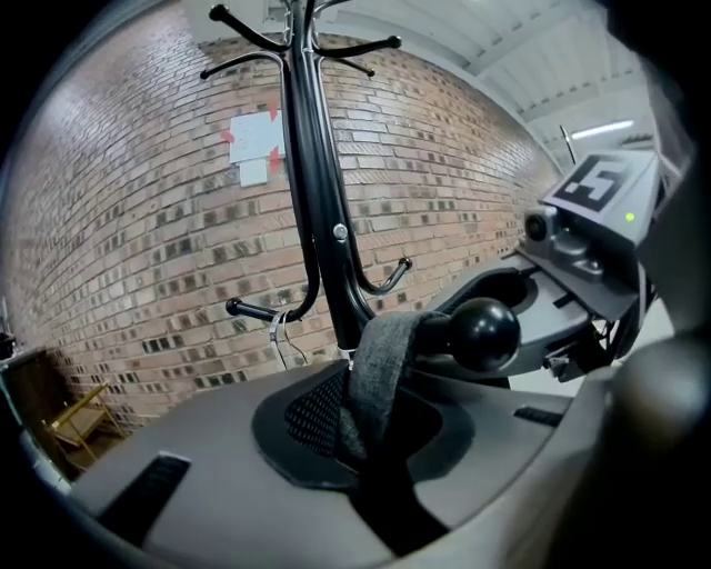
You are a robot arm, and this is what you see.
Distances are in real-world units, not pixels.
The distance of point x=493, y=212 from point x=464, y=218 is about 33.4 cm.
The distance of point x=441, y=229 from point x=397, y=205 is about 24.8 cm.
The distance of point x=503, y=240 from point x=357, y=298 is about 125.4 cm.
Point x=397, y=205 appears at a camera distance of 60.4 cm.
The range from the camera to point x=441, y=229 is 68.8 cm.
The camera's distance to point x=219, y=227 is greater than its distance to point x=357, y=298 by 26.3 cm.
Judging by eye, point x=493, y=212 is 82.6 cm from the camera.
